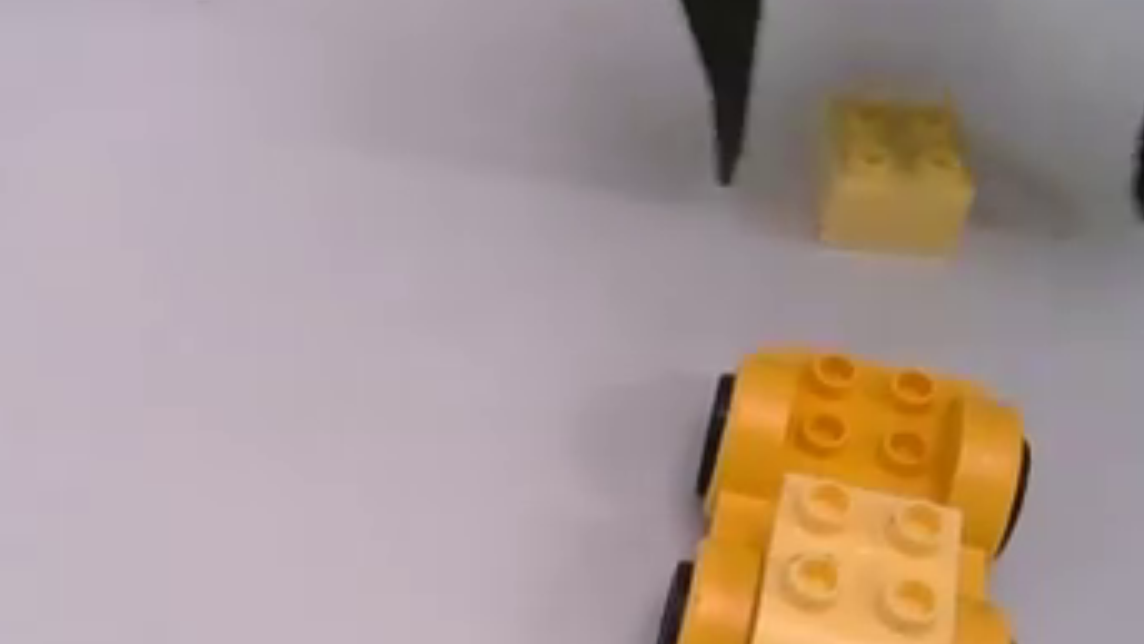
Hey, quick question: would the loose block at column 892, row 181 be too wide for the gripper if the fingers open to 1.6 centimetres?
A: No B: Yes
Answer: B
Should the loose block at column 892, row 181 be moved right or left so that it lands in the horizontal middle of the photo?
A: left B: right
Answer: A
